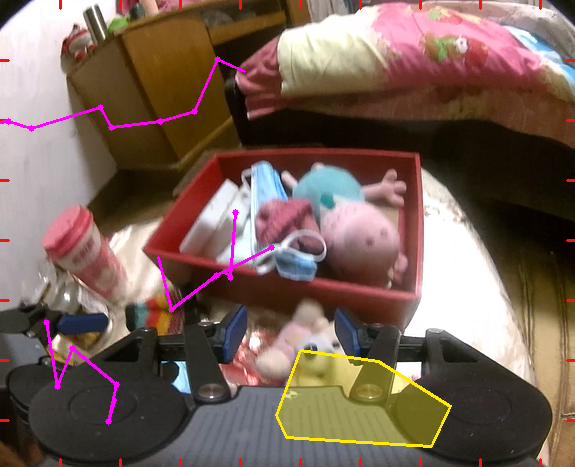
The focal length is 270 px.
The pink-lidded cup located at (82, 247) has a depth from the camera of 240mm.
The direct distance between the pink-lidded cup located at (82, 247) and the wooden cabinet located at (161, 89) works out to 643mm.
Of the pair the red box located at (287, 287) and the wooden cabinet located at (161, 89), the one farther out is the wooden cabinet.
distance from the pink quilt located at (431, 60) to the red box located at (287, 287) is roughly 367mm
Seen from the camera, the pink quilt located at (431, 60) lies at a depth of 271mm.
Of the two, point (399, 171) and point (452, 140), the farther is point (452, 140).
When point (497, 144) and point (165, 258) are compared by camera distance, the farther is point (497, 144).
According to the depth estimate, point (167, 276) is 304mm from the camera.
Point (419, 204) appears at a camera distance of 221mm.
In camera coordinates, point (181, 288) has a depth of 269mm.
